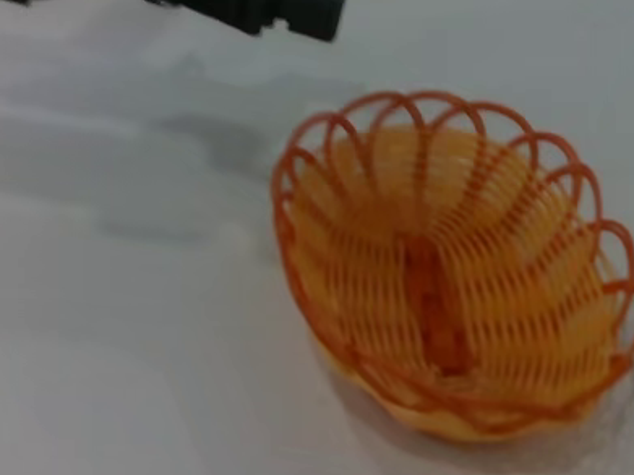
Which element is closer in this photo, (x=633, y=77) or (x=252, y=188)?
(x=252, y=188)

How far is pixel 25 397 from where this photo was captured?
34.3cm

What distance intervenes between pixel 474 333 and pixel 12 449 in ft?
0.54

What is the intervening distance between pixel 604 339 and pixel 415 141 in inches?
5.11

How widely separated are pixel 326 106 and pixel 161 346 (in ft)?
0.61

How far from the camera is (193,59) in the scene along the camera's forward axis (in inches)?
21.34

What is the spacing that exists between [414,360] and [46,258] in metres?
0.16

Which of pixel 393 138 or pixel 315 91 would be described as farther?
pixel 315 91

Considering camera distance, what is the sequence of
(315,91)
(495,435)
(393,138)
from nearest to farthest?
(495,435) < (393,138) < (315,91)

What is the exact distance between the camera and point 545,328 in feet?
1.16

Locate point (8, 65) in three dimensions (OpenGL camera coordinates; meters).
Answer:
(-0.170, 0.095, -0.535)

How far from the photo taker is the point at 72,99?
506mm

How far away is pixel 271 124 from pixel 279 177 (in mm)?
126

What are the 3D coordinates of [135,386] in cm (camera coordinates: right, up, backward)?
(-6.5, -5.3, -34.8)

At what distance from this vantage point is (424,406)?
299 mm

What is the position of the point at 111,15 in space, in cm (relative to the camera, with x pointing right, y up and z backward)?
(-12.4, 13.4, -58.5)

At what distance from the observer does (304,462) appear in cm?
32.2

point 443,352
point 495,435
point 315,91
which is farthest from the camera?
point 315,91

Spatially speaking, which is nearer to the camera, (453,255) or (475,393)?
(475,393)

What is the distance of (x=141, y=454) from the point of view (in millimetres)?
324

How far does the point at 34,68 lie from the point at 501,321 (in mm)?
306

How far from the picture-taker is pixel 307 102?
0.50 meters

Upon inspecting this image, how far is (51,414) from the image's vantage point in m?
0.34
